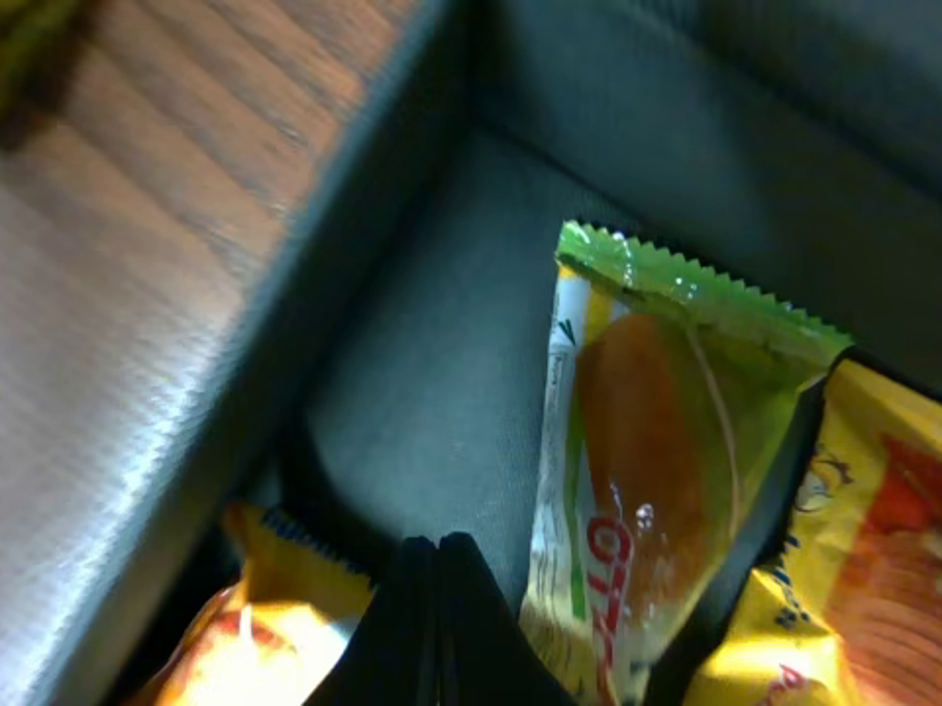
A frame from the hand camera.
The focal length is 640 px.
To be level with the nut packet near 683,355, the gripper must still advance 4 centimetres.
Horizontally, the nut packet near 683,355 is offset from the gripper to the right.
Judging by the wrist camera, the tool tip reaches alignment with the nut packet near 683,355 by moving up.
